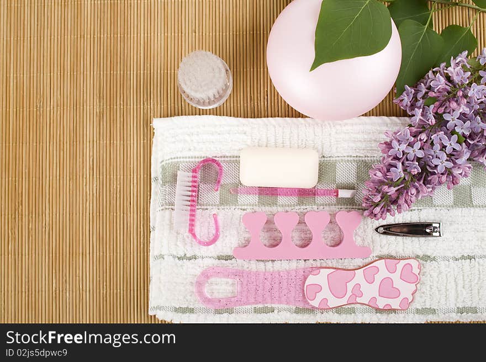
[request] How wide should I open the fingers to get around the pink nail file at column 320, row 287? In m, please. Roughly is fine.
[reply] 0.03 m
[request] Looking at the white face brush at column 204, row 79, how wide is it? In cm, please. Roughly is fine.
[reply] 4 cm
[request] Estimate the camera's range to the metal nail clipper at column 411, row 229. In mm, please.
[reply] 429 mm
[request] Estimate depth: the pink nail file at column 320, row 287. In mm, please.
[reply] 432 mm
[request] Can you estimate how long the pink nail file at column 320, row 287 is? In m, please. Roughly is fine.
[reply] 0.18 m
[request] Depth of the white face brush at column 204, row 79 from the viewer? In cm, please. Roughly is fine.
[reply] 42 cm
